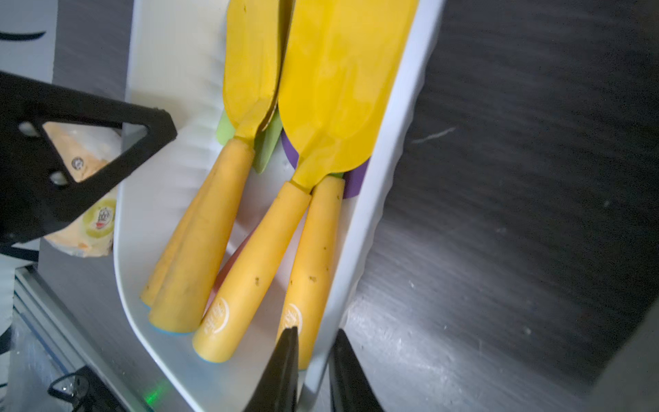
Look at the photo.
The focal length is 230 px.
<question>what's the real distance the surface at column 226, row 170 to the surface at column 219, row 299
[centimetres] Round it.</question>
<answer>approx. 7 centimetres</answer>
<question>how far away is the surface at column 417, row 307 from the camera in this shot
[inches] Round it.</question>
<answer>approx. 6 inches</answer>
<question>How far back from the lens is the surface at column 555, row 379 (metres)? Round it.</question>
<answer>approx. 0.12 metres</answer>
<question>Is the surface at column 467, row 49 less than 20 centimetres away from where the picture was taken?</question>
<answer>yes</answer>
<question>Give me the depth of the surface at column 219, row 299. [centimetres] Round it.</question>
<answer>approx. 12 centimetres</answer>
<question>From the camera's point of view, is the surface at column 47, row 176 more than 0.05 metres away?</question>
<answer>yes</answer>
